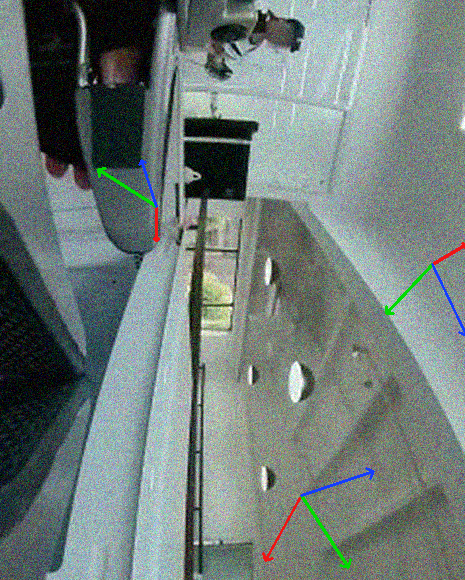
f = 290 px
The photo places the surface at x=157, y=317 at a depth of 0.7 ft.
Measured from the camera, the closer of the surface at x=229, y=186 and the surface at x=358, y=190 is the surface at x=229, y=186.
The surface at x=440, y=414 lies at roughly 3.8 ft from the camera.
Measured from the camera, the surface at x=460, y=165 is 9.3 ft away.
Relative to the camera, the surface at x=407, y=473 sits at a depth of 9.0 ft.
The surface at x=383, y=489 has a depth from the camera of 10.1 ft.
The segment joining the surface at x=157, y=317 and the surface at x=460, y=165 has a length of 12.8 ft.
